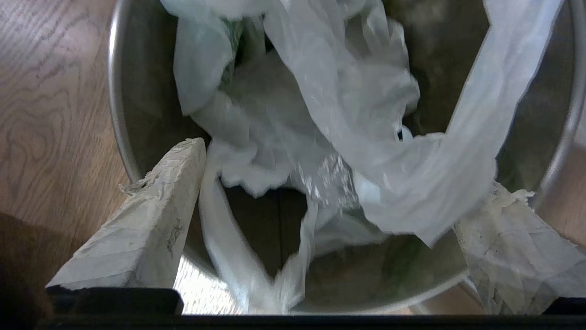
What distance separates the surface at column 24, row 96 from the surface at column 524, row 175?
~52.8 cm

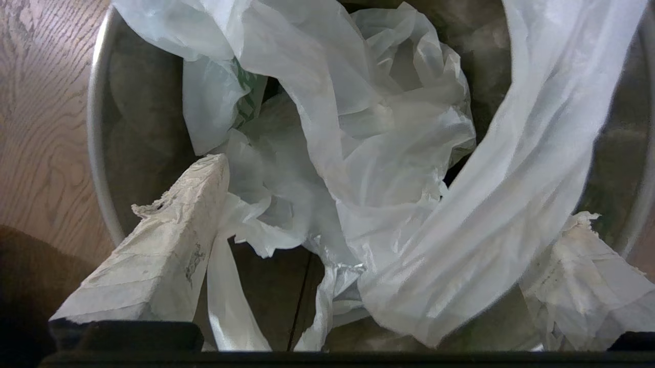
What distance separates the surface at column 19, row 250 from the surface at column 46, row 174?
~11.9 cm

